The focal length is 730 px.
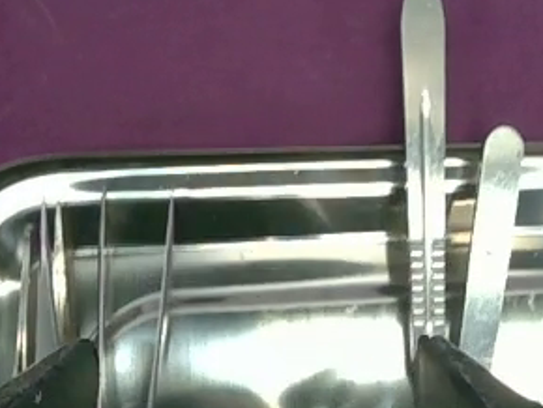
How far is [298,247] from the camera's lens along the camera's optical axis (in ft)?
0.629

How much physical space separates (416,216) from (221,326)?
0.060m

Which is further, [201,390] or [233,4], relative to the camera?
[233,4]

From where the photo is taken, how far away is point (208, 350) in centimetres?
18.4

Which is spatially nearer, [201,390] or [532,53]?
[201,390]

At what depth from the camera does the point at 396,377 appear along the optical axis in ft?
0.614

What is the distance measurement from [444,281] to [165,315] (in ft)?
0.241

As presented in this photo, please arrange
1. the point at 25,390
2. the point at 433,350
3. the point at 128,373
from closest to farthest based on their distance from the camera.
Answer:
the point at 25,390
the point at 433,350
the point at 128,373

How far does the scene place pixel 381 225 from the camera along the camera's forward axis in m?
0.195

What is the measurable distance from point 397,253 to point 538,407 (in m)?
0.094

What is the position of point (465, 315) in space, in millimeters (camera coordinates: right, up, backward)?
(51, -29, -190)

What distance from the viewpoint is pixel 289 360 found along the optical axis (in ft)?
0.608

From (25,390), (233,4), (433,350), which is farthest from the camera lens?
(233,4)

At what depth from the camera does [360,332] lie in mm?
189

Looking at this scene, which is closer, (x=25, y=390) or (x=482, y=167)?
(x=25, y=390)

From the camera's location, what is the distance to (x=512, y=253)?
198 mm

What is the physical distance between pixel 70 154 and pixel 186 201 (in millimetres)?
32

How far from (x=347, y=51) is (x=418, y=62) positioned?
2.0 cm

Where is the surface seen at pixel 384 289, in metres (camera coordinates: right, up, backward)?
(0.030, -0.023, -0.191)

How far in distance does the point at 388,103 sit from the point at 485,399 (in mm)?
114

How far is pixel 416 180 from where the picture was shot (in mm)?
197

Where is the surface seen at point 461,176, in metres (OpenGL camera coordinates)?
(0.052, 0.007, -0.198)

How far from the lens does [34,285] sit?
183 mm
